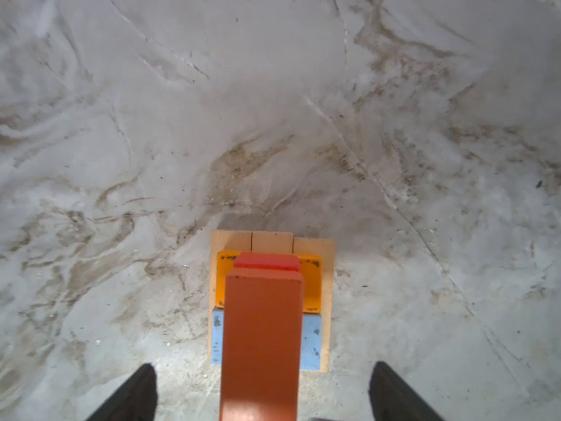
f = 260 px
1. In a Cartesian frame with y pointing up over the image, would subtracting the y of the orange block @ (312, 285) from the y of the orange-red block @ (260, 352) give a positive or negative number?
negative
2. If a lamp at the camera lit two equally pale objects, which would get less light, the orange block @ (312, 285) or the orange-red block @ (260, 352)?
the orange block
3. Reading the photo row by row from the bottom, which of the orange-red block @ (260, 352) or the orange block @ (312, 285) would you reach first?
the orange-red block
